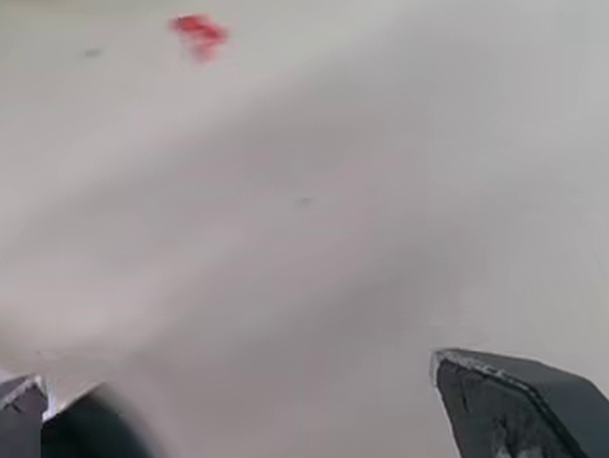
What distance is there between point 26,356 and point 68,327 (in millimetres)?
11

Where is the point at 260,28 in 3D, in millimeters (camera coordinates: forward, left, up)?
(189, 11, 48)

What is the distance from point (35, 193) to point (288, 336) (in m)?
0.06

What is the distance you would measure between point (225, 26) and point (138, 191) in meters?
0.05

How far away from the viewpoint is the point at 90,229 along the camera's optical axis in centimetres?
16.0

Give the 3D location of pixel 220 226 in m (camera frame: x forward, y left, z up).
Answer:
(0.164, 0.019, 0.000)

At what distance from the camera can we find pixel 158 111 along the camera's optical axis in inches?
6.90

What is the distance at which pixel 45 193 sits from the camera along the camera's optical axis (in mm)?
163

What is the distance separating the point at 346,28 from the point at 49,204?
83mm

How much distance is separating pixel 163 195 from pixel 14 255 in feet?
0.12

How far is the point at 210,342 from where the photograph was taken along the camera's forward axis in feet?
0.49

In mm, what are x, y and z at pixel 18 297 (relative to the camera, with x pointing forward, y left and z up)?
(151, 60, -14)

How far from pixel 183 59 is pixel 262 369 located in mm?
79

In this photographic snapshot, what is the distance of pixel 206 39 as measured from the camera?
18.6 centimetres

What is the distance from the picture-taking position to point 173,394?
0.474ft

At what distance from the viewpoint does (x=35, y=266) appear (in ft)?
0.51

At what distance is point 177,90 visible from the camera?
7.02 inches

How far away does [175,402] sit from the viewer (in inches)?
5.65
